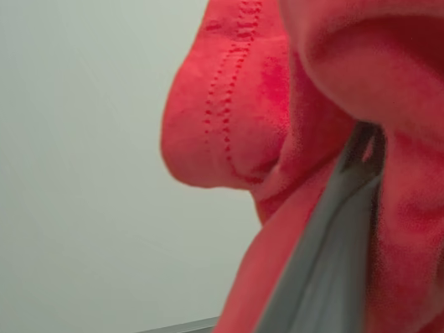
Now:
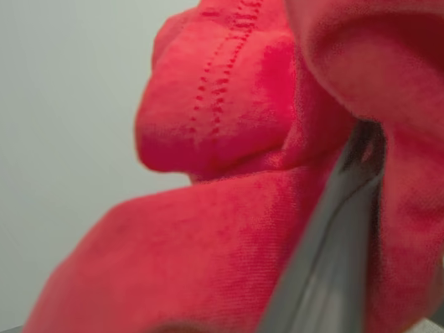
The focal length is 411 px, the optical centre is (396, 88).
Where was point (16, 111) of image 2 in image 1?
[156, 139]
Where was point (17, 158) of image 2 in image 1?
[150, 179]
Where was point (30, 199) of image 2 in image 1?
[155, 217]
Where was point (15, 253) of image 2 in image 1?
[136, 266]
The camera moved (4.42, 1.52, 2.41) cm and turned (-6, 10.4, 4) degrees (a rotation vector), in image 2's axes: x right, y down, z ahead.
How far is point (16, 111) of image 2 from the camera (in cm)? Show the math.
In image 1: (156, 139)
Lens distortion: too large to triangulate
Depth: about 59.2 cm
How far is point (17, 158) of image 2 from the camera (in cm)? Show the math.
In image 1: (150, 179)
Lens distortion: too large to triangulate
Depth: about 60.5 cm
